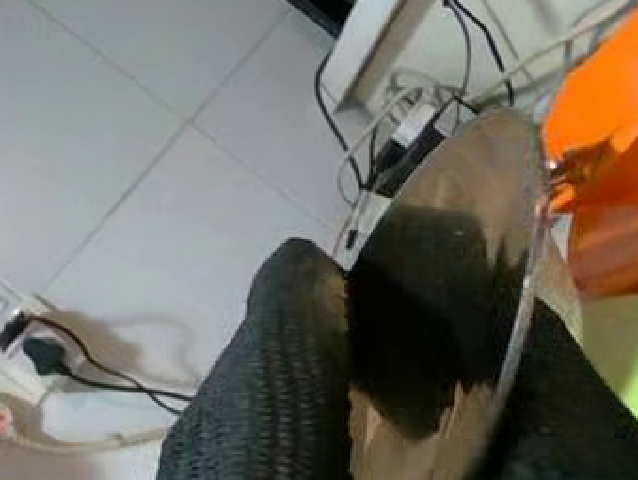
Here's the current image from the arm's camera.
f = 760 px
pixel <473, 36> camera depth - 69.6 cm
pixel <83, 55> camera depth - 87.7 cm
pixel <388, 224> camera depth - 11.3 cm
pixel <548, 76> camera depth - 65.8 cm
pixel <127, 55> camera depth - 88.4 cm
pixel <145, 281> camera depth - 83.3 cm
